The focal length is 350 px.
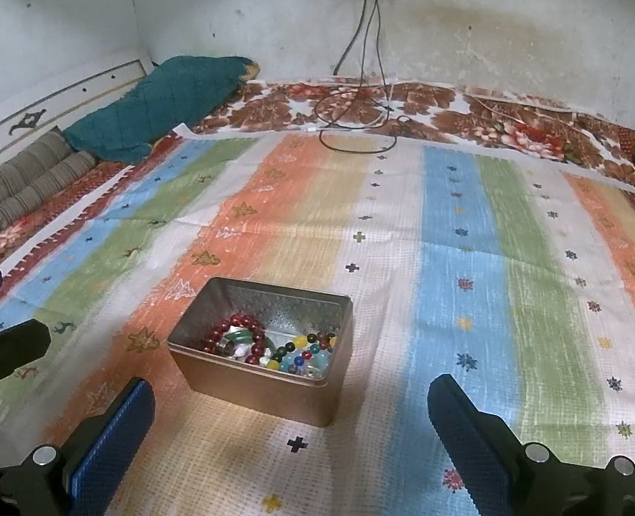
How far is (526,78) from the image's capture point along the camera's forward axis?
0.844 meters

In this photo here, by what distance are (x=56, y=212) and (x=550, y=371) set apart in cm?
91.0

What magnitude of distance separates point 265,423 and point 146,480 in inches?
4.50

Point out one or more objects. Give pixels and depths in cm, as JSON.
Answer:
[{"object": "beads", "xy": [275, 345], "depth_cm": 33.7}]

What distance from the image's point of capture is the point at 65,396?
0.271 meters

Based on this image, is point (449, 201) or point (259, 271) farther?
point (449, 201)

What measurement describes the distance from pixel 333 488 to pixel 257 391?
9.7cm

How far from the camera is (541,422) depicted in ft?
0.799

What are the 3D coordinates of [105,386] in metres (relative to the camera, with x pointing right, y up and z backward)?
(-0.211, -0.125, -0.287)

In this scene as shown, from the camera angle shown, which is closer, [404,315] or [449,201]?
[404,315]

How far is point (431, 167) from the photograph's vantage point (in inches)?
25.58

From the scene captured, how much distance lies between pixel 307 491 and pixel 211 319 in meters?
0.187

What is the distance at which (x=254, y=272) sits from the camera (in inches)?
17.04

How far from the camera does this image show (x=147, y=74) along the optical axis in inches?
45.62

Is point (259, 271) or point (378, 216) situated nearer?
point (259, 271)

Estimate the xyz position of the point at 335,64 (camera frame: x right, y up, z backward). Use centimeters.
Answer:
(6.6, 64.0, -103.4)

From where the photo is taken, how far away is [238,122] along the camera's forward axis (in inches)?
36.77

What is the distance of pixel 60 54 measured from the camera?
796 mm
